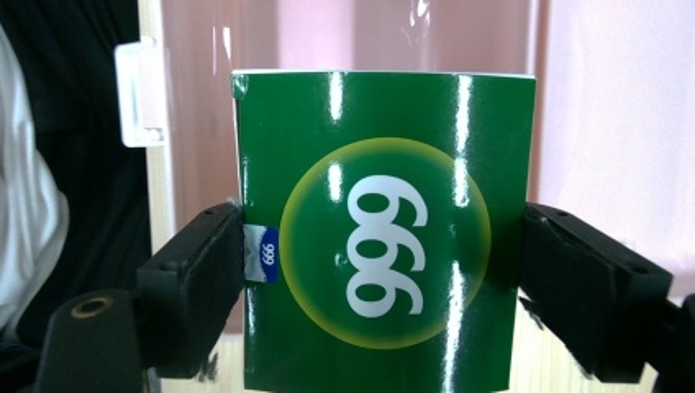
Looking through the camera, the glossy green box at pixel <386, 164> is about 0.083 m away.
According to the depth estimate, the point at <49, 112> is 0.258 m from the camera.
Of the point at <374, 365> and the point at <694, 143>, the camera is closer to the point at <374, 365>.
